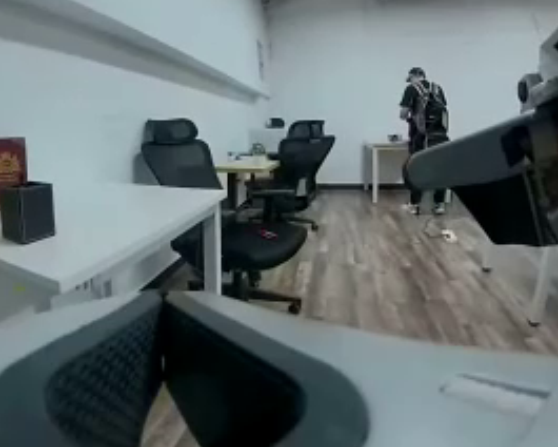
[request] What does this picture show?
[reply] It shows an office-like room with desks and black chairs, and someone standing near the back wall.
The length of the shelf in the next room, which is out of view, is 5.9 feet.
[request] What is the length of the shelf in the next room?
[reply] The shelf in the next room is 5.9 feet long.
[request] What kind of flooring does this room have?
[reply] The floor has a brownish-grey wood-plank look.
[request] Which one is farther, camera-wise: point <367, 277> or point <420, 83>?
[reply] point <420, 83>
[request] Hey, which is nearer the camera, point <108, 188> or the black pen holder near <28, 214>?
[reply] the black pen holder near <28, 214>
[request] Find the depth of the person near <424, 112>.
[reply] 3.94 m
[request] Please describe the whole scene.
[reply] The photo shows a room with pale walls, white desks and black office chairs with headrests. A person in dark clothes with a backpack stands near a small table at the far end. Dark gripper parts show at the bottom, and a large grey and black object juts in from the right.
